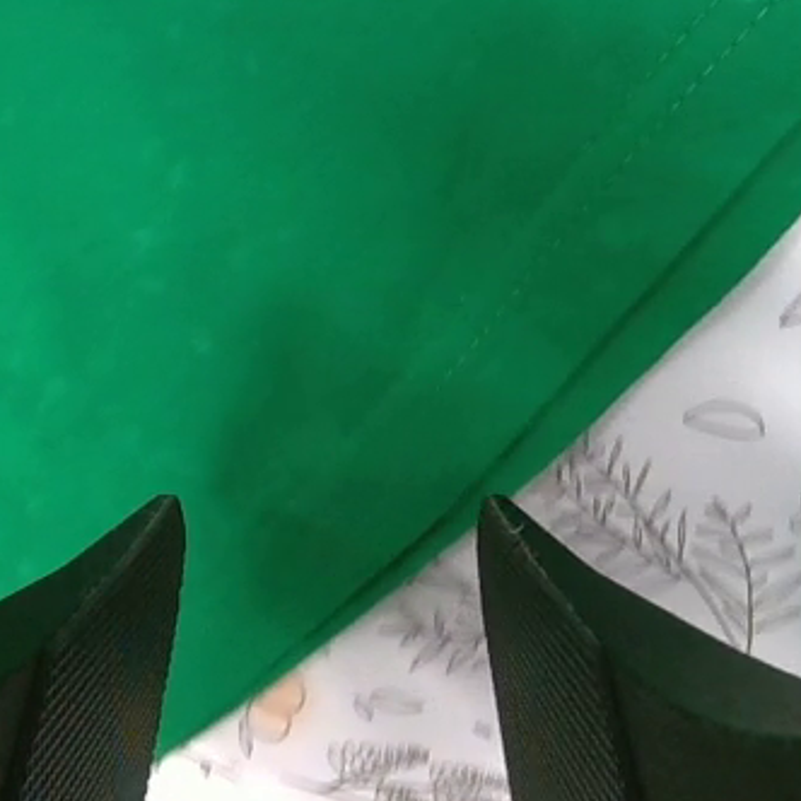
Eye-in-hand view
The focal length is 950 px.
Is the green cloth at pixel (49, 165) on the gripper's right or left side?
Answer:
left
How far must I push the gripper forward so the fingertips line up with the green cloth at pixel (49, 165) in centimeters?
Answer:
roughly 4.2 cm
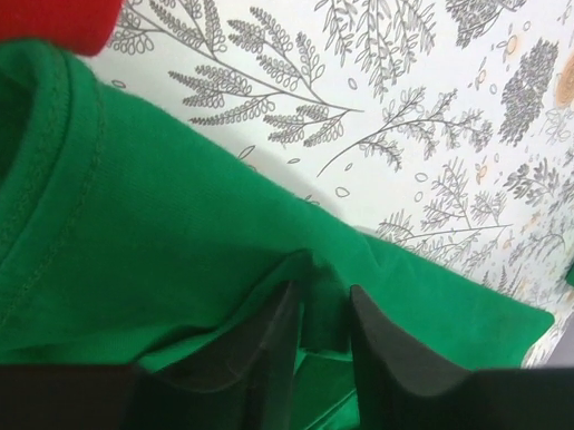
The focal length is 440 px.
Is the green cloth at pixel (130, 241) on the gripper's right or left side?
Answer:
left
